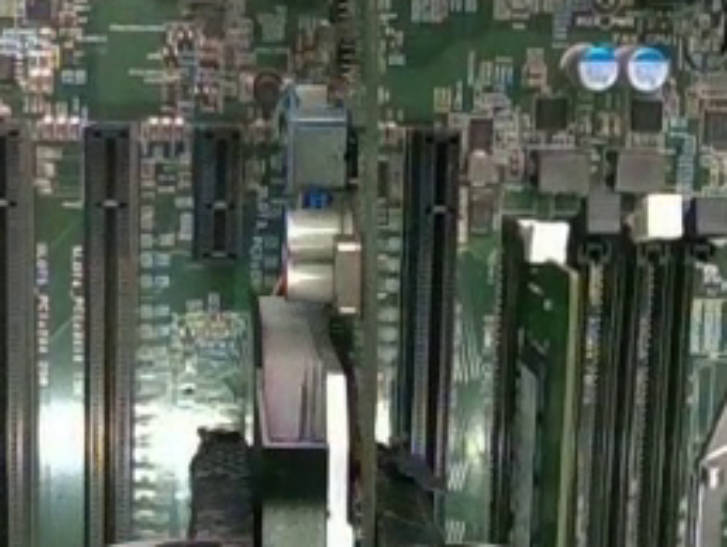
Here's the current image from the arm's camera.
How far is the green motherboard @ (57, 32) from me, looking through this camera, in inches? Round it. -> 8in.
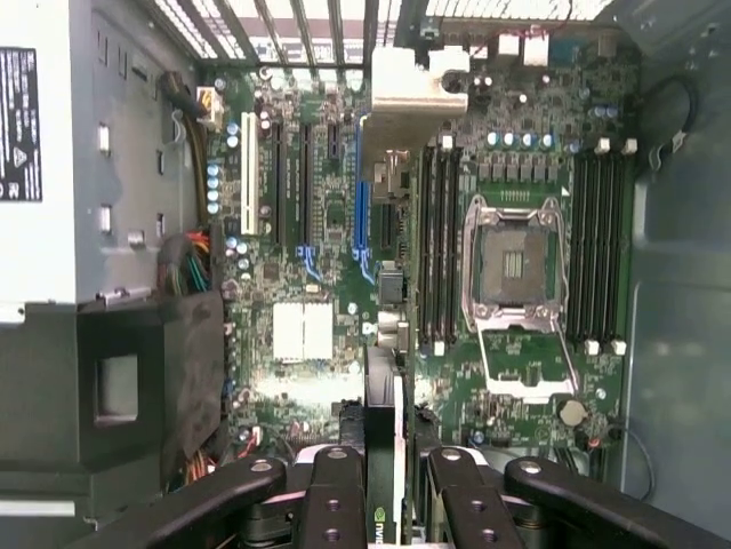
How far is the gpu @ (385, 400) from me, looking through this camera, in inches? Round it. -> 5in.
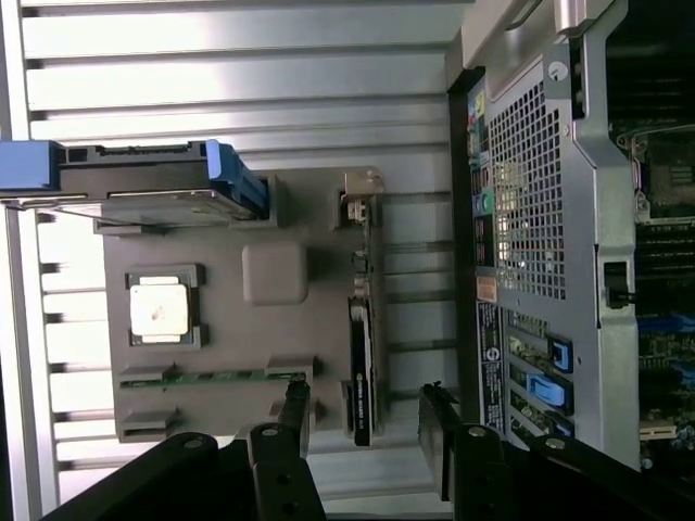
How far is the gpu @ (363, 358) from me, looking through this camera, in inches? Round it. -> 10in.
